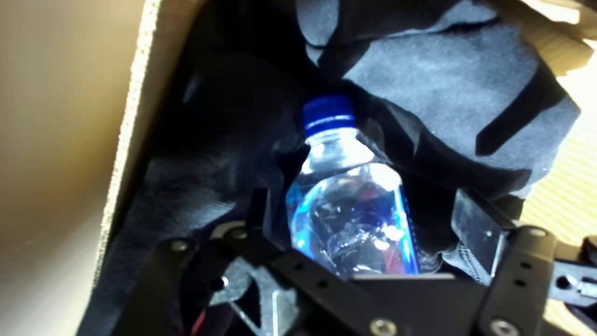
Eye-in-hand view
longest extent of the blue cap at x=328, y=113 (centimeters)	2.7
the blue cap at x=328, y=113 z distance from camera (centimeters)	17.1
